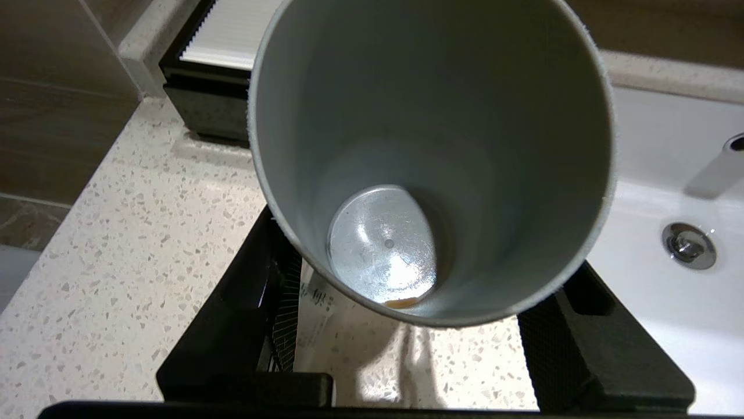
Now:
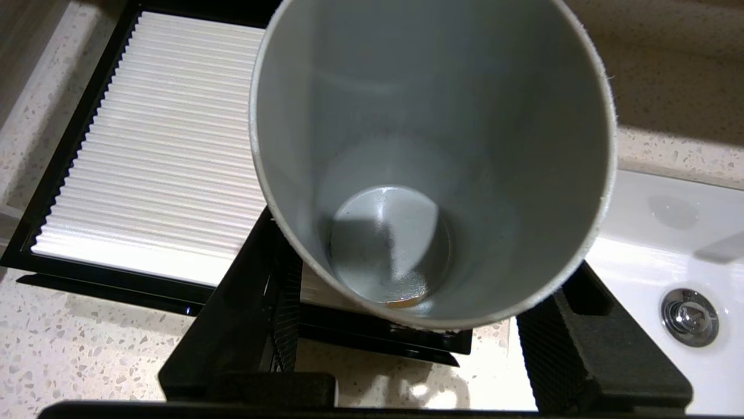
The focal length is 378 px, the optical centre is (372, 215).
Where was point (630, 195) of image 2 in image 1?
[620, 115]
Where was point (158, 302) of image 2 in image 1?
hidden
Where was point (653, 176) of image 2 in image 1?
[635, 88]
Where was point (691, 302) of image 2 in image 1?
[691, 236]
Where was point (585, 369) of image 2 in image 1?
on the gripper
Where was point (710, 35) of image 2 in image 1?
out of view
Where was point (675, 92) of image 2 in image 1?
[644, 30]
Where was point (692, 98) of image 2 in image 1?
[658, 33]
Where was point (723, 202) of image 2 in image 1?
[697, 115]
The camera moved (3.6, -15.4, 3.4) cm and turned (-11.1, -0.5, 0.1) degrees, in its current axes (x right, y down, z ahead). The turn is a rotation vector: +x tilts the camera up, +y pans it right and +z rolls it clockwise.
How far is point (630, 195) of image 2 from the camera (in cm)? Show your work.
Same point in image 1: (620, 115)
Lens distortion: small
Corrected for the turn = (620, 115) rotated by (11.1, 0.5, -0.1) degrees = (643, 30)
Disparity in y = 30 − 195 = -165 px
Pixels from centre = 30 − 215 = -185 px
Depth = (focal length × move down − pixels from centre × move ahead) ÷ disparity = (378 × (-15.4) − (-185) × 3.4) ÷ (-165) = (-5821.2 − (-629)) ÷ (-165) = -5192.2 ÷ (-165) = 31.5 cm
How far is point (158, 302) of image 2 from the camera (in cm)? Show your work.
Same point in image 1: hidden, so can't triangulate
Estimated depth ≈ 17.6 cm
